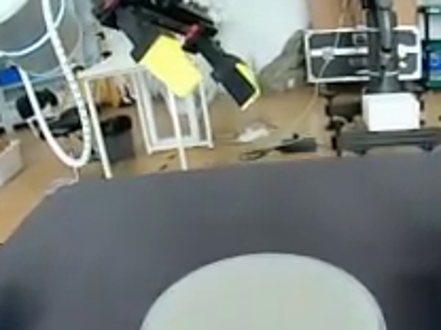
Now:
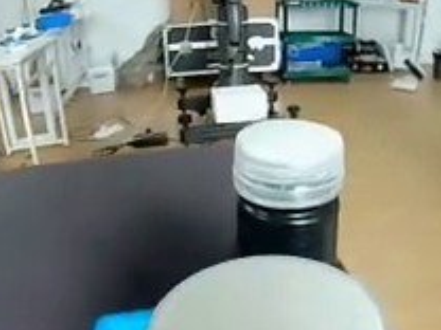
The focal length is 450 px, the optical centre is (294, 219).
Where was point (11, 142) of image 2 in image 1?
[152, 143]
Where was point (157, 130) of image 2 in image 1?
[305, 135]
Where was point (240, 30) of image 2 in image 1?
[392, 37]
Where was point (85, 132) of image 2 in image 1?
[229, 135]
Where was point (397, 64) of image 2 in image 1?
out of view
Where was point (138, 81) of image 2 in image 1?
[280, 86]
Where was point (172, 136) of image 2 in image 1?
[322, 142]
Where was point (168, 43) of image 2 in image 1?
[310, 49]
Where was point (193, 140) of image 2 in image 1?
[346, 147]
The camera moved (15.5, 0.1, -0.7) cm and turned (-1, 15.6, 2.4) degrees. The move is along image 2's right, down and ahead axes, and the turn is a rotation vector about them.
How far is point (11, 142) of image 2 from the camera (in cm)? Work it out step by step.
In image 1: (152, 143)
Lens distortion: too large to triangulate
Estimated depth ≈ 245.5 cm
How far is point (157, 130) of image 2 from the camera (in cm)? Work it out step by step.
In image 1: (305, 135)
Lens distortion: too large to triangulate
Estimated depth ≈ 275.5 cm
